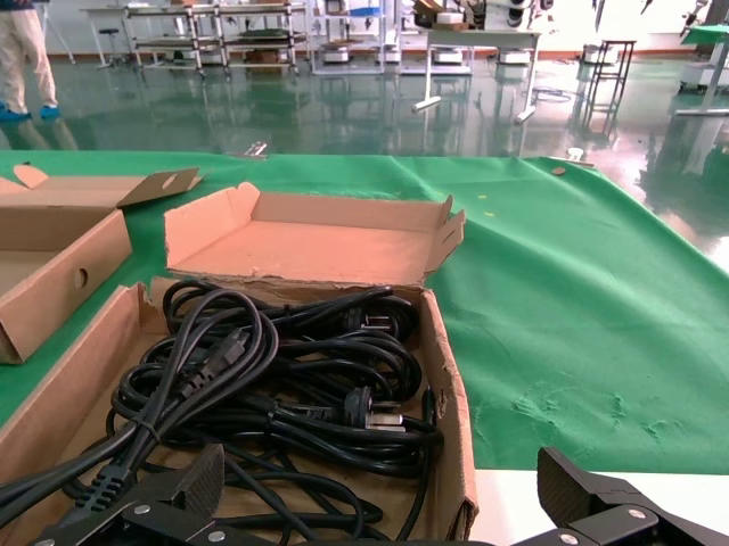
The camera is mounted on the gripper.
Q: Tell me whether the box wall at pixel [453, 421] is closer to the camera than the spot at pixel [187, 21]. True or false?
A: true
Q: Tell me whether the spot at pixel [497, 266] is closer to the camera than the spot at pixel [548, 72]. True or false?
A: true
Q: Tell me whether the spot at pixel [269, 41] is closer to the camera than the spot at pixel [238, 276]. True or false?
A: false
Q: Tell me whether the spot at pixel [603, 92] is closer to the camera than the spot at pixel [203, 332]. True or false?
A: false
Q: Give an estimate of the distance between the box wall at pixel [453, 421] and the spot at pixel [238, 276]. [m]
A: Going straight from the box wall at pixel [453, 421] to the spot at pixel [238, 276] covers 0.23 m.
Q: Quick check: how far is the spot at pixel [497, 266] from the spot at pixel [548, 72]? [m]
A: Going straight from the spot at pixel [497, 266] to the spot at pixel [548, 72] covers 4.40 m.
